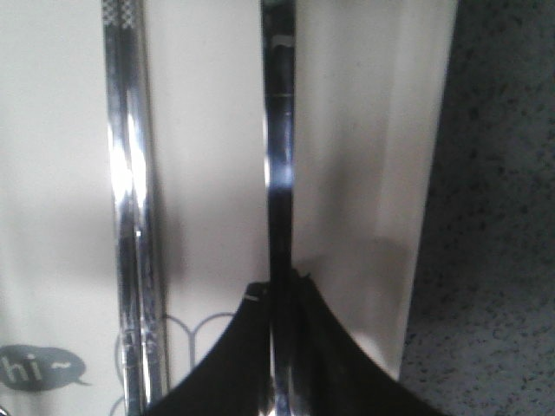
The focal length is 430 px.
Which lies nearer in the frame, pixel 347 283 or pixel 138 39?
pixel 138 39

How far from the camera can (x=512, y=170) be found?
0.12 m

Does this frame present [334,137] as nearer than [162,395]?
Yes

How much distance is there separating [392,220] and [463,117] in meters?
0.03

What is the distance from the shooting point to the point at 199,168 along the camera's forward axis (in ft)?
0.39

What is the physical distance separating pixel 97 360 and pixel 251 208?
71 mm

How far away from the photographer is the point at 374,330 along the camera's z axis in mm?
135

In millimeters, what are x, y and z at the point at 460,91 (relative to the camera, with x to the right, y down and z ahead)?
(49, -28, 114)

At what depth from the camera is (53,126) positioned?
0.11m

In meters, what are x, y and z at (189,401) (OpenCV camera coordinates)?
(-0.013, 0.030, 0.064)

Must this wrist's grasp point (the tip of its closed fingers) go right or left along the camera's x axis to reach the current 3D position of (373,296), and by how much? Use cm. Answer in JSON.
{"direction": "right", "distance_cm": 2.7}

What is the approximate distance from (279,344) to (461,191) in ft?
0.22

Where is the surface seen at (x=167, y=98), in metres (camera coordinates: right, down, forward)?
(-0.028, -0.026, 0.112)

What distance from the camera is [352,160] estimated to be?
0.12m

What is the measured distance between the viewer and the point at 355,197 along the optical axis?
4.77 inches

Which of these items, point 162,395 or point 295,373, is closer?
point 295,373

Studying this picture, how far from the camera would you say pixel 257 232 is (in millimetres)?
124

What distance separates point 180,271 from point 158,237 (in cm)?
1.3

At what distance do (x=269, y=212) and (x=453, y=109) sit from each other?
5.7cm

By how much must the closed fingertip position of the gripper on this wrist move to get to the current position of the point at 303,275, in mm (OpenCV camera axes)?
(6, -9, 12)

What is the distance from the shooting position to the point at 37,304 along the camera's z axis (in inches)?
5.09

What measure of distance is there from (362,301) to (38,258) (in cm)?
9.7

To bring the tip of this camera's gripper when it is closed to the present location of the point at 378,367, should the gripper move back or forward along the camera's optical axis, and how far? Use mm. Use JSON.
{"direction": "back", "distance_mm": 44}

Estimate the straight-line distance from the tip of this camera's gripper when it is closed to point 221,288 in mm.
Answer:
24

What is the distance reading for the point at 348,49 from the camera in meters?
0.11
